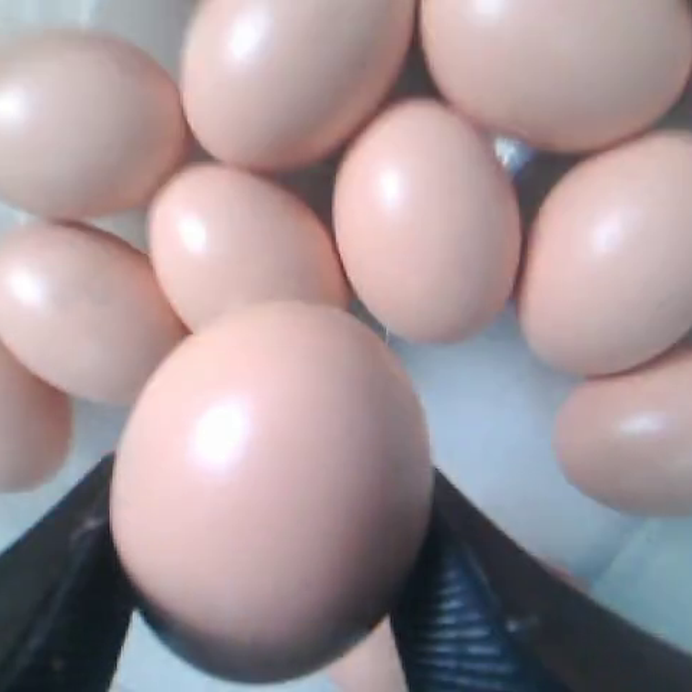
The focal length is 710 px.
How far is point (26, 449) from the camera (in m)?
0.190
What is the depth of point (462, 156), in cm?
14.4
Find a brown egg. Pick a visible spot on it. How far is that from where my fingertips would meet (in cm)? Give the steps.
Where the fingertips would meet: at (268, 504), depth ~ 12.0 cm
Brown egg: at (271, 498), depth ~ 8.3 cm
Ahead = object depth - fingertip depth = 8.3 - 12.0 = -3.7 cm
Right of the fingertips ~ 0.1 cm
Down from the fingertips ~ -1.1 cm
Distance = sqrt(ahead**2 + right**2 + down**2) = sqrt((-3.7)**2 + 0.1**2 + (-1.1)**2) = 3.9 cm
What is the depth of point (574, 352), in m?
0.155
